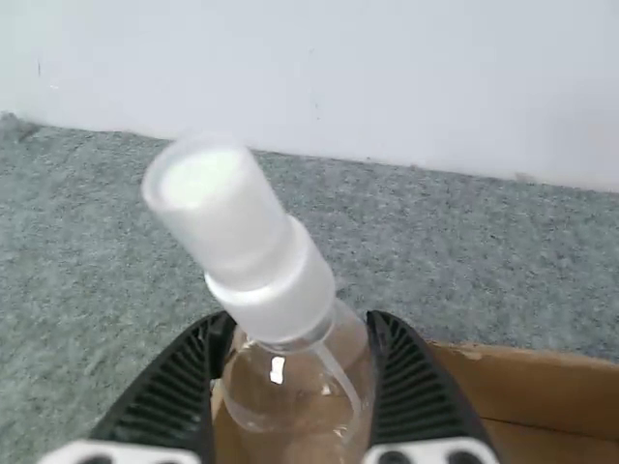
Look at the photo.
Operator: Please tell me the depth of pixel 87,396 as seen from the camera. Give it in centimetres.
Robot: about 20.3 cm
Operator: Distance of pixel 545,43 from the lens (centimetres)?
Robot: about 21.9 cm
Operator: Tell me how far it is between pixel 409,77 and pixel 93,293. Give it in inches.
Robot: about 8.5 in
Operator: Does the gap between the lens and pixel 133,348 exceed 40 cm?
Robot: nope
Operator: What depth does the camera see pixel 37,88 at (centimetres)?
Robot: about 33.0 cm
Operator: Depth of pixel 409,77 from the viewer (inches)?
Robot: about 9.9 in
